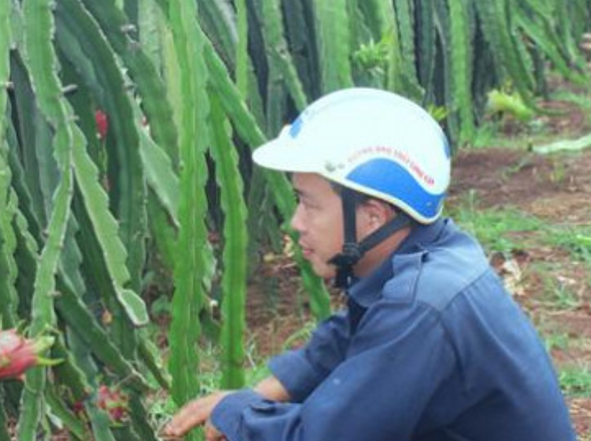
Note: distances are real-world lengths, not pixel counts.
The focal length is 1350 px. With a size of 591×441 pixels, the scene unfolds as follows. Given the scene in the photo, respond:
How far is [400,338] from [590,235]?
2444mm

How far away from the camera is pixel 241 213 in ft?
6.97

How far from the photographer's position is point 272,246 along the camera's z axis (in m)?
3.20

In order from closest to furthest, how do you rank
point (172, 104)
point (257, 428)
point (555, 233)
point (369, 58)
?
point (257, 428)
point (172, 104)
point (369, 58)
point (555, 233)

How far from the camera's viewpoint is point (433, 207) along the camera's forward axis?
189 centimetres

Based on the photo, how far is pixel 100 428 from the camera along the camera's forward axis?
2053mm

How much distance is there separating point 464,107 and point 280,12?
30.3 inches

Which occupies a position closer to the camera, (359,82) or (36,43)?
(36,43)

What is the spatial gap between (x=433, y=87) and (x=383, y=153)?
2313 millimetres

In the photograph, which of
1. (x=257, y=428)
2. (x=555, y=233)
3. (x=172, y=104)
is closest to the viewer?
(x=257, y=428)

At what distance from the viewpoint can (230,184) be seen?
212 cm

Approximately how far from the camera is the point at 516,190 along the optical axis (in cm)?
466

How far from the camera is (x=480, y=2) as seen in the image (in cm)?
420

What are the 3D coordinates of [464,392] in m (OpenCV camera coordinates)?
(0.22, 0.22, 1.75)

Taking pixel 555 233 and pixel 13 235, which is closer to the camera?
pixel 13 235

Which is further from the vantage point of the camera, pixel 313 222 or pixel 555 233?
pixel 555 233

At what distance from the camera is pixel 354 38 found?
3199 mm

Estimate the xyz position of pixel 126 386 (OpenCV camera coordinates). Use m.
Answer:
(-0.26, 0.26, 2.11)

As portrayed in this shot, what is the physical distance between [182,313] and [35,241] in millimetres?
236

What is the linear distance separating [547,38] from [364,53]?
175 centimetres

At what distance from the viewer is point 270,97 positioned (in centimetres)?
308

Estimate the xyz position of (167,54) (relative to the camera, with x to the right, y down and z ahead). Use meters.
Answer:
(-0.24, -0.31, 2.51)

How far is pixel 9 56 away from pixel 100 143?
34 centimetres
